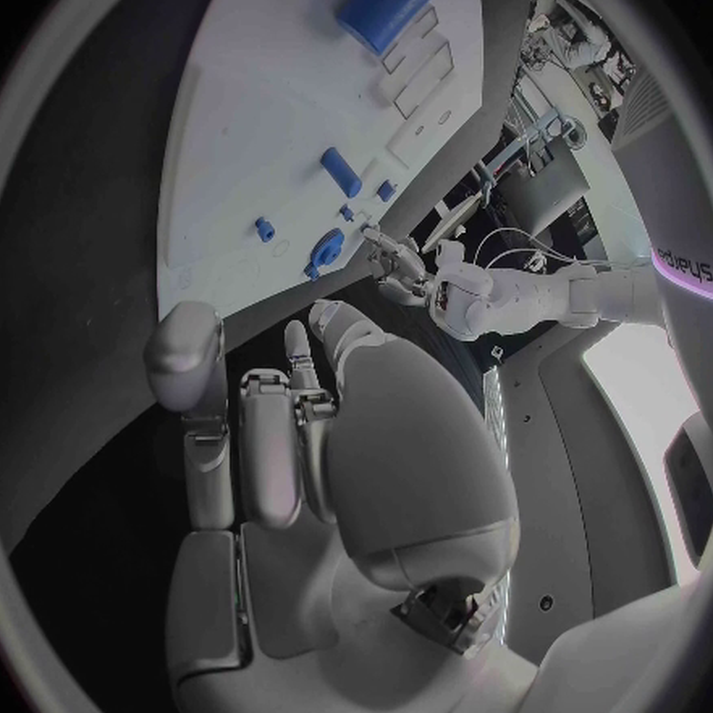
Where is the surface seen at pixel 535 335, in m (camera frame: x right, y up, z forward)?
(2.394, 0.251, 2.336)

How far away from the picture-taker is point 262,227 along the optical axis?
0.15 m

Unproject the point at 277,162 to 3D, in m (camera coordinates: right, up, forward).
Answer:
(-0.055, 0.110, 0.125)

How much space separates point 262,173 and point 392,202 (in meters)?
0.32

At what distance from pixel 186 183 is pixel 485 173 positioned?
156.3cm

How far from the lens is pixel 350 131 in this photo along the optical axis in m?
0.15

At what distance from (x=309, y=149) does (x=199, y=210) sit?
0.09 meters

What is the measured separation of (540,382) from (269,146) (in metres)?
2.59

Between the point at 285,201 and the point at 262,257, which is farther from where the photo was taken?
the point at 262,257

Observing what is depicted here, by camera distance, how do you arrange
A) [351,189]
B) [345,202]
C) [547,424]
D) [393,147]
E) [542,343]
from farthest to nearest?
[542,343] → [547,424] → [345,202] → [393,147] → [351,189]

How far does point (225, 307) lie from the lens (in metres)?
0.23

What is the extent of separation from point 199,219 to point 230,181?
27 millimetres

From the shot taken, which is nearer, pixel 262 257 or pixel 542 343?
pixel 262 257

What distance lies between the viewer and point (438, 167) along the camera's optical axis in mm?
394

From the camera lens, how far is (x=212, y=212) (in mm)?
113

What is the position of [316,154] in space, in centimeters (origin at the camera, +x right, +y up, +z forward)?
(-3.2, 13.1, 14.6)

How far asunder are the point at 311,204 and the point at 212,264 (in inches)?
4.27

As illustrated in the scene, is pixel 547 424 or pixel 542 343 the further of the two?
pixel 542 343

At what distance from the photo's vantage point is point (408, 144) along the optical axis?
9.00 inches

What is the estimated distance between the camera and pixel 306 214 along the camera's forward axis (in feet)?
0.70

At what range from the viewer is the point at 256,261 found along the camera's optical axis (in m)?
0.22

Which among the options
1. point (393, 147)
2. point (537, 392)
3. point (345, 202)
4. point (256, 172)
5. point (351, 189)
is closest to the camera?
point (256, 172)

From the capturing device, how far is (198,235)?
116mm
